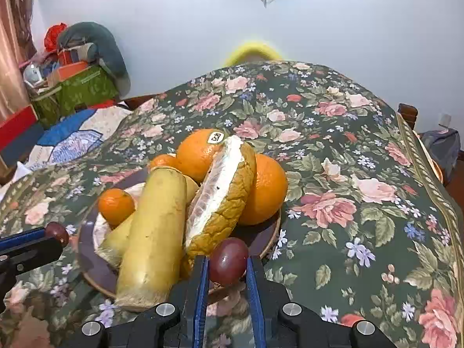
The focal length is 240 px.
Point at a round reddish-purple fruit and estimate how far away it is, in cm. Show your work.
Position in the image: (230, 260)
Edges: (224, 286), (232, 237)
Span in the image = sqrt((232 - 224)**2 + (286 - 237)**2) = 50 px
Real span ~ 2.6 cm
Depth = focal length * real span / span in the image = 240 * 2.6 / 50 = 12.5 cm
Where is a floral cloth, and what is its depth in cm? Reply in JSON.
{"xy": [369, 188], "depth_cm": 23.7}
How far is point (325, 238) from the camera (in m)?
0.18
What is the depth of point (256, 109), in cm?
41.9
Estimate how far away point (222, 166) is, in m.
0.17
